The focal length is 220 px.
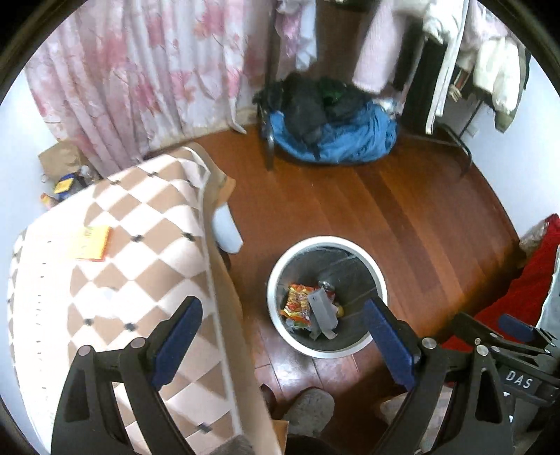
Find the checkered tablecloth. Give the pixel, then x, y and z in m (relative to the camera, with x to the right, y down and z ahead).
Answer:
(116,273), at (-0.218, 0.047, 0.218)

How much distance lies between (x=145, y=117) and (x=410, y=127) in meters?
1.219

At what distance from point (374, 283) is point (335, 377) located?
35.0cm

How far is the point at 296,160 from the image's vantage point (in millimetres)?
917

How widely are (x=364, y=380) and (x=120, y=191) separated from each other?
2.602ft

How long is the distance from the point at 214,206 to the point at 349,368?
23.73 inches

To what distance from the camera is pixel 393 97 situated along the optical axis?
0.719 metres

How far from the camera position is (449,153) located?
111.9 centimetres

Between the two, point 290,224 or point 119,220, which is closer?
point 119,220

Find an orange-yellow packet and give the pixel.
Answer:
(93,243)

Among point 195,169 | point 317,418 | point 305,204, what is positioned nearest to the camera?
point 195,169

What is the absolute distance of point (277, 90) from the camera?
2.676ft

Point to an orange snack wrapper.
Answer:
(298, 305)

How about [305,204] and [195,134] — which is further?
[195,134]

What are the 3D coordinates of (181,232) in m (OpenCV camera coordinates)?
(-0.127, -0.006, 0.253)

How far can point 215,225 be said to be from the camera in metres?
0.526

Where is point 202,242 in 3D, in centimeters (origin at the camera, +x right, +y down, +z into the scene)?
(-11.1, 0.7, 28.8)

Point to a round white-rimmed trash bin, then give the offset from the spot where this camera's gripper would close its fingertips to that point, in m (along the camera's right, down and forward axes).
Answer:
(380, 280), offset (0.206, 0.055, 0.279)

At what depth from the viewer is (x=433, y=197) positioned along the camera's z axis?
2.930 ft

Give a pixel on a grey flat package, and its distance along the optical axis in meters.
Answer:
(324, 310), 0.492 meters

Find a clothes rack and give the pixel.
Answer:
(462,147)

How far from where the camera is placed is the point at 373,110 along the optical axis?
2.373ft

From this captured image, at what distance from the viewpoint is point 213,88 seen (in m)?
0.820
